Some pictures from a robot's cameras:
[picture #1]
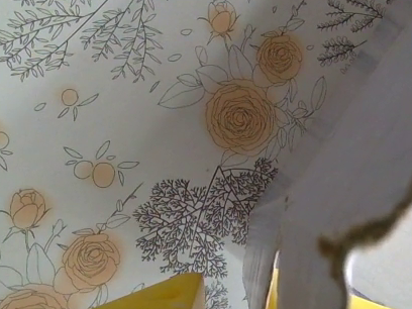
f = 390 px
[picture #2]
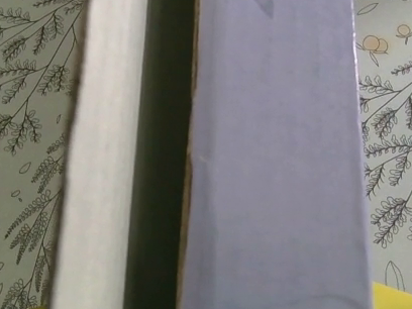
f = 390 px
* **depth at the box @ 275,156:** 0.059 meters.
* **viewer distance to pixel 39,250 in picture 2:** 0.190 meters.
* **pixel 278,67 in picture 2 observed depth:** 0.062 meters.
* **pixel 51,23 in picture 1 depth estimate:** 0.201 meters.
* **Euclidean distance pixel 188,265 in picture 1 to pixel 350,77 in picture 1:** 0.142 meters.
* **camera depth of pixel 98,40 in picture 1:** 0.204 meters.
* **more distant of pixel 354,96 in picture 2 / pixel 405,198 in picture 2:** Pixel 405,198 in picture 2.
